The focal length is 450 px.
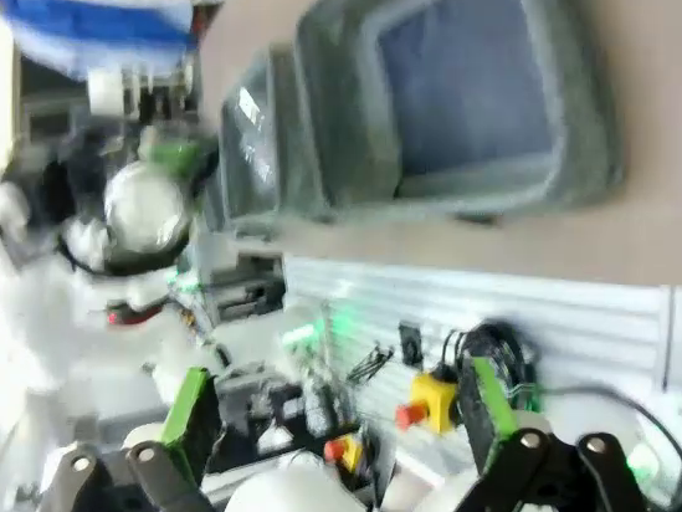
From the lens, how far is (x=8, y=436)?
259.5cm

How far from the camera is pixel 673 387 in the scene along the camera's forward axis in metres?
0.348

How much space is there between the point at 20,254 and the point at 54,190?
0.061m

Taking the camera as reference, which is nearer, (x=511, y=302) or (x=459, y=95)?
(x=459, y=95)

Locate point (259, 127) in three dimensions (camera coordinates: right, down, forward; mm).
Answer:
(-139, -220, 737)

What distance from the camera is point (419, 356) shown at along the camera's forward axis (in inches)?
29.13

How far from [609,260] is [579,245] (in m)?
0.027

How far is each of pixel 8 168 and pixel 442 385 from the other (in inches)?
23.96

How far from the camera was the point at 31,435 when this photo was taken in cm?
304.6

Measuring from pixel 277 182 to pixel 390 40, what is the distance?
0.644 ft

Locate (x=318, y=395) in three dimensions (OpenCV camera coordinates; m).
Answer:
(-0.054, 0.349, 1.082)

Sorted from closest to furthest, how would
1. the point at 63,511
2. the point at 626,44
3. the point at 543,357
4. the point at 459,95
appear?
1. the point at 63,511
2. the point at 626,44
3. the point at 459,95
4. the point at 543,357

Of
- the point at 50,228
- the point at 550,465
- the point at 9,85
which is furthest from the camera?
the point at 9,85

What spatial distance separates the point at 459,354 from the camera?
642 mm

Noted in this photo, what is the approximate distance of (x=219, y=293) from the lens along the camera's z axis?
275.9 centimetres

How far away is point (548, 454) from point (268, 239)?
82.4cm

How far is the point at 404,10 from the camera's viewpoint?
15.16 inches

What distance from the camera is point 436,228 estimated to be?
0.443 meters

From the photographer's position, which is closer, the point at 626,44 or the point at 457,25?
the point at 626,44

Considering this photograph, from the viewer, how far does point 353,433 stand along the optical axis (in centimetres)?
94.6

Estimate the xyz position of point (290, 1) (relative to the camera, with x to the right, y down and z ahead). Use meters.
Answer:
(-0.077, -0.399, 0.624)

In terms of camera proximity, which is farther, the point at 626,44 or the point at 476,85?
the point at 476,85

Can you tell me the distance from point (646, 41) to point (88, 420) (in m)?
4.502
